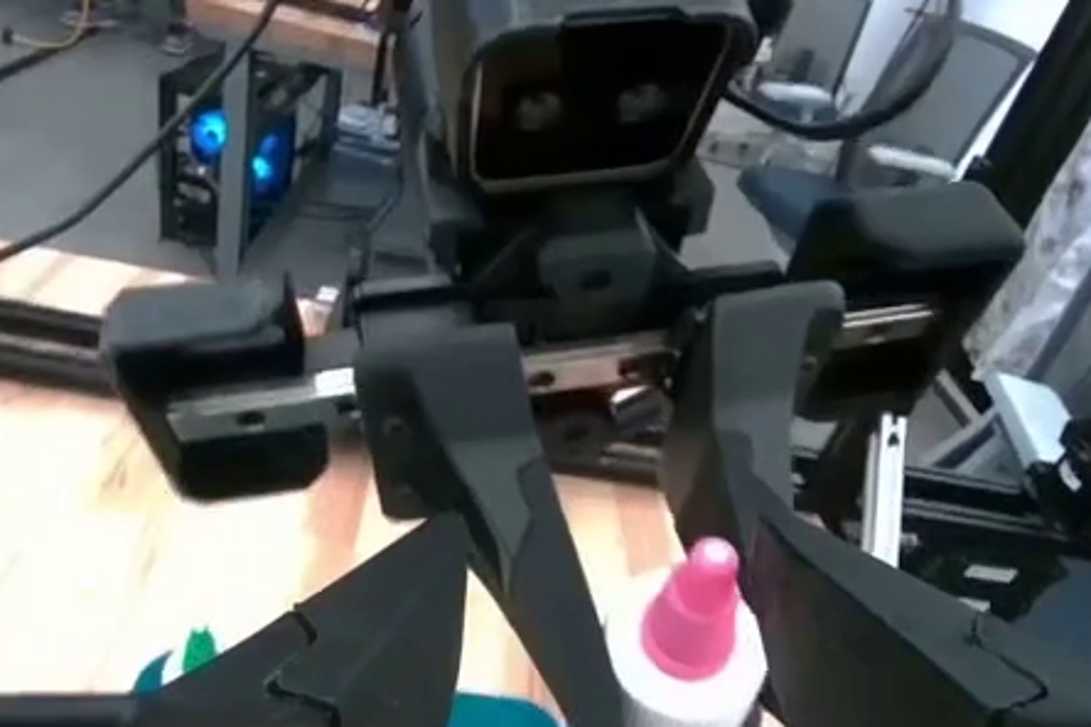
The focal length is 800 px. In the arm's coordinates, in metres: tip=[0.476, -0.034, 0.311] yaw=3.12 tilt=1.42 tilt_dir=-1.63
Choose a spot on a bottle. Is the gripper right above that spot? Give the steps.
Bottle: pixel (691, 664)
Where the gripper would land: (569, 685)
Gap right in the picture ≈ 0.017 m
Gap up in the picture ≈ 0.001 m
Picture right, in the arm's axes = (cos(yaw), sin(yaw)) = (cos(3.12), sin(3.12)) = (-1.000, 0.022)
Picture up, in the arm's axes = (-sin(yaw), cos(yaw)) = (-0.022, -1.000)
Move = gap right · picture right + gap up · picture up = 0.017 · (-1.000, 0.022) + 0.001 · (-0.022, -1.000) = (-0.017, -0.001) m
Target = tip + move = (0.476, -0.034) + (-0.017, -0.001) = (0.459, -0.035) m
Distance to move = √((-0.017)² + (-0.001)²) = 0.017 m
Lined up (within 0.02 m)? 0.017 < 0.02, so yes
